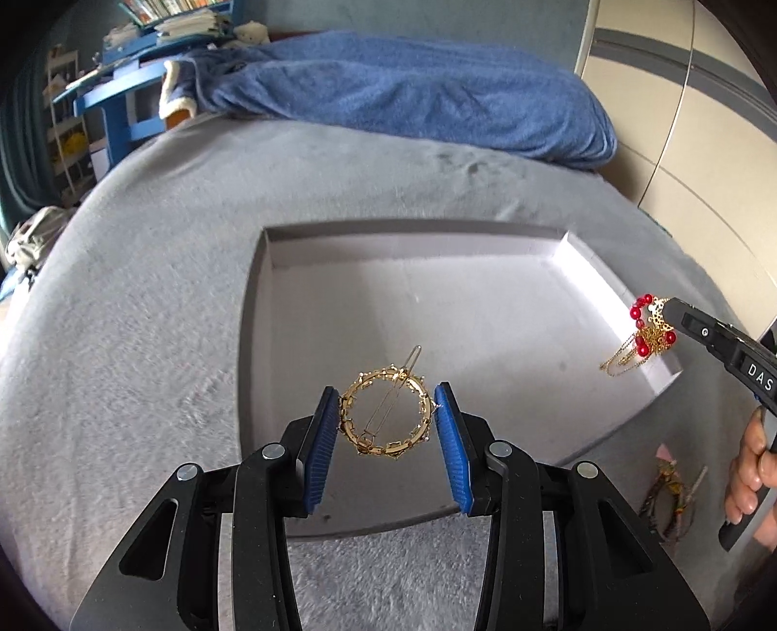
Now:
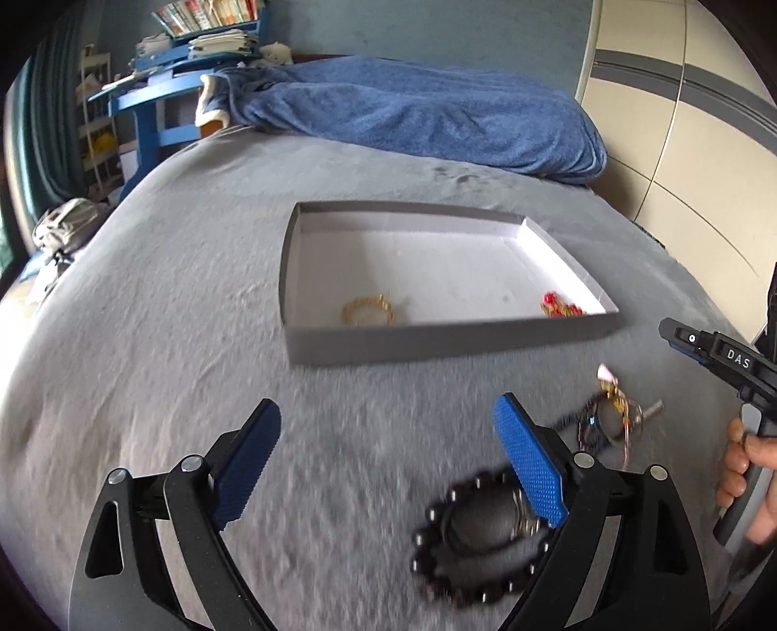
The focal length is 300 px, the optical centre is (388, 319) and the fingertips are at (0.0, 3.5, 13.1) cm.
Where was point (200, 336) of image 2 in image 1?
[150, 475]
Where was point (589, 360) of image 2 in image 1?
[649, 437]
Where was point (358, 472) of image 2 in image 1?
out of view
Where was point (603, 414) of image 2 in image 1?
[659, 505]
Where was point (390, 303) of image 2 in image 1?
[418, 379]
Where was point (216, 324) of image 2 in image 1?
[167, 455]
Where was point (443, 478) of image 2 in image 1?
out of view
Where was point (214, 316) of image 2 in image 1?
[162, 439]
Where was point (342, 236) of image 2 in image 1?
[334, 270]
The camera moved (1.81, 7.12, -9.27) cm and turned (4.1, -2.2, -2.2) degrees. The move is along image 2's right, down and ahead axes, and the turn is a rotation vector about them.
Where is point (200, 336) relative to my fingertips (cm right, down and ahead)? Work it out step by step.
In image 1: (150, 475)
Lens distortion: too large to triangulate
Estimated depth ≈ 19.4 cm
Right of the camera ≈ -14.2 cm
Down from the camera ≈ 1.3 cm
Offset = (right, down, depth) − fingertips = (-14.2, 1.3, 19.4) − (0.0, 3.5, 13.1) = (-14.2, -2.2, 6.3) cm
If I closed now, would that point be between the fingertips? no
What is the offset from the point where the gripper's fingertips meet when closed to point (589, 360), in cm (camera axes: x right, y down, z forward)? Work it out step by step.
In image 1: (649, 437)
Lens distortion: too large to triangulate
Estimated depth ≈ 22.9 cm
Right of the camera ≈ 18.6 cm
Down from the camera ≈ 3.7 cm
Offset = (right, down, depth) − fingertips = (18.6, 3.7, 22.9) − (0.0, 3.5, 13.1) = (18.6, 0.2, 9.8) cm
If I closed now, would that point be between the fingertips? no
